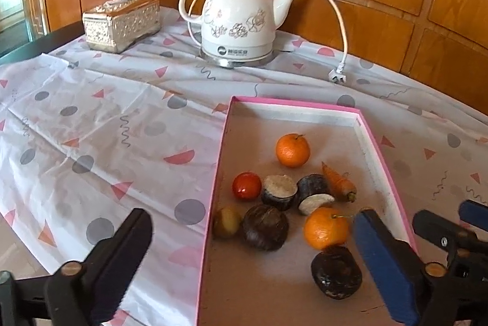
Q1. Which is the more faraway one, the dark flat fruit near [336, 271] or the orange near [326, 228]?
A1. The orange.

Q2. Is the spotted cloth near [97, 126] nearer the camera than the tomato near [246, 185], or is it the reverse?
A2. The tomato.

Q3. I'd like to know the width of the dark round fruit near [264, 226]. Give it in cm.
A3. 4.2 centimeters.

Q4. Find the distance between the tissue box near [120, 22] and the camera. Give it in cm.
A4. 52.2 centimeters.

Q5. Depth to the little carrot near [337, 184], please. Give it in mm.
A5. 281 millimeters.

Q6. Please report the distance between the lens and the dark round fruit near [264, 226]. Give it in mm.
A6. 228 millimeters.

